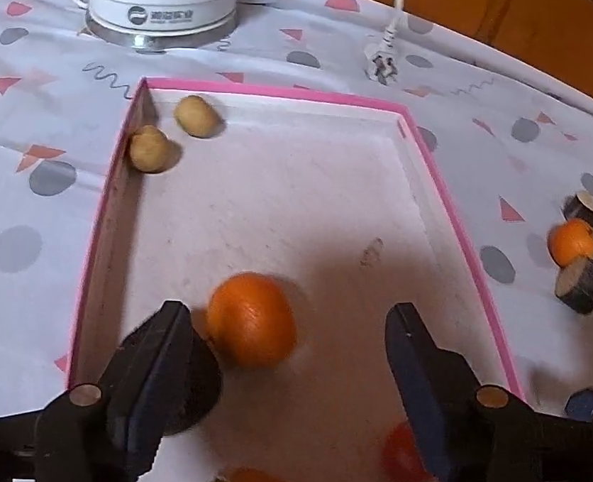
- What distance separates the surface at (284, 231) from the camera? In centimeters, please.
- Maybe 24.1 cm.
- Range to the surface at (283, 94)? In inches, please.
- Roughly 11.2 in.
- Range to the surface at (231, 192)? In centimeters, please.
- About 25.0 cm from the camera.
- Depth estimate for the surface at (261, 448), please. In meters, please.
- 0.168 m.
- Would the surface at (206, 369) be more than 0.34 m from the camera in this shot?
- no
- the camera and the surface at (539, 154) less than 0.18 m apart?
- no
